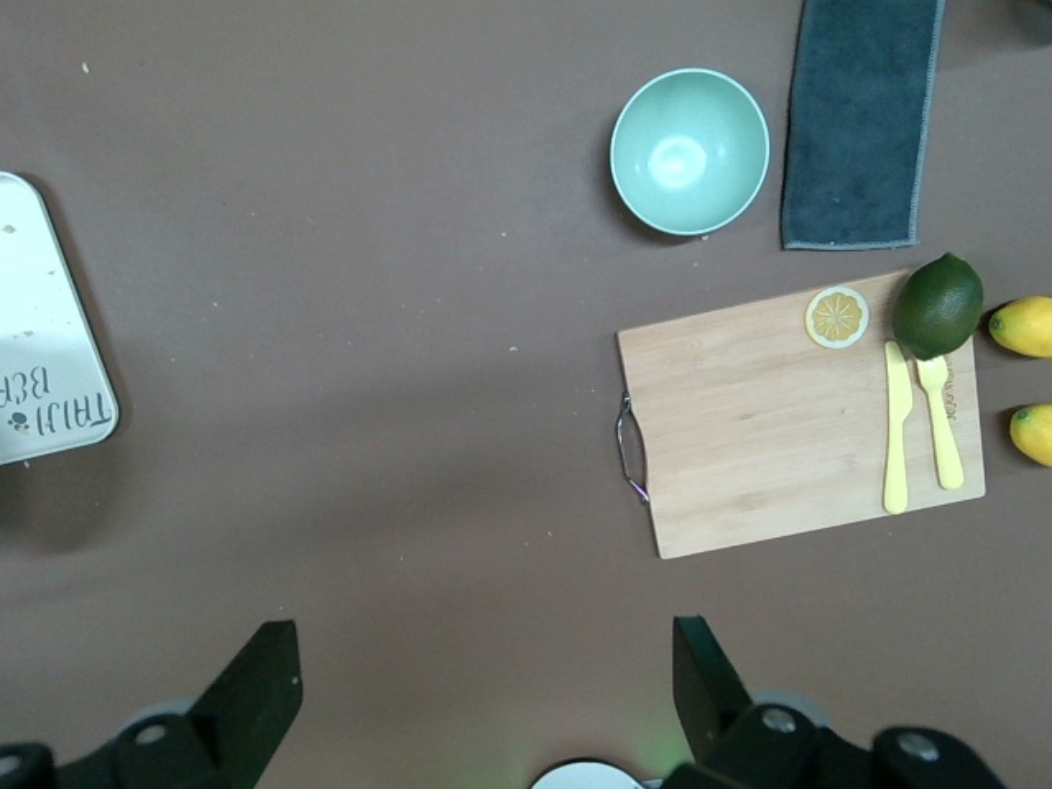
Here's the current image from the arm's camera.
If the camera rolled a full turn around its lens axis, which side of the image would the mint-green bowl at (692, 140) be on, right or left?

Right

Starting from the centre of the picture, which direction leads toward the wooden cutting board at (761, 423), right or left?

Right

